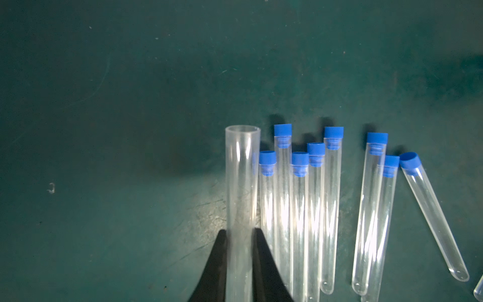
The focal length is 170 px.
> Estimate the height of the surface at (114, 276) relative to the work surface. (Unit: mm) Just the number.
0
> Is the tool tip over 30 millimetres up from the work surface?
Yes.
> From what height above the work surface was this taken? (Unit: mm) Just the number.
150
